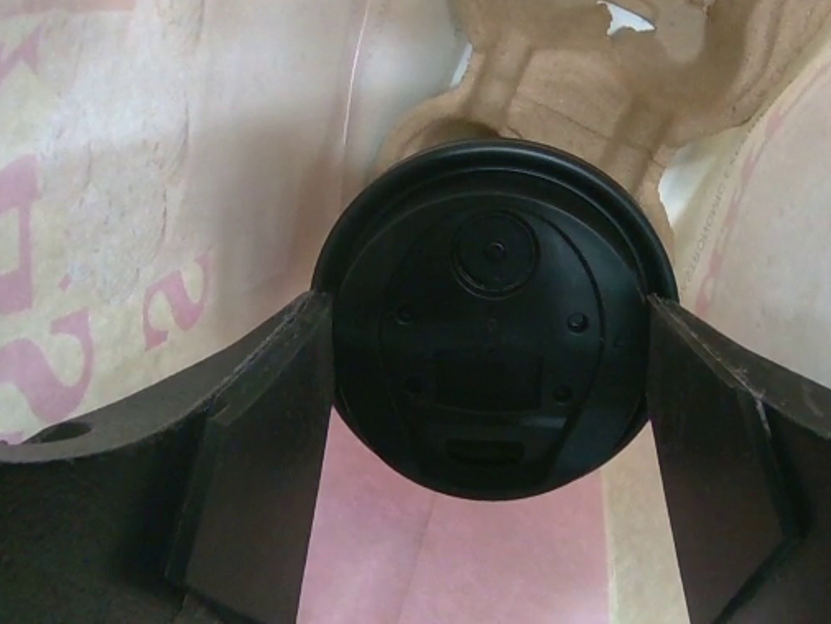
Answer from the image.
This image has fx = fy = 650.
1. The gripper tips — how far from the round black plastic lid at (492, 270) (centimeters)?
1.3 cm
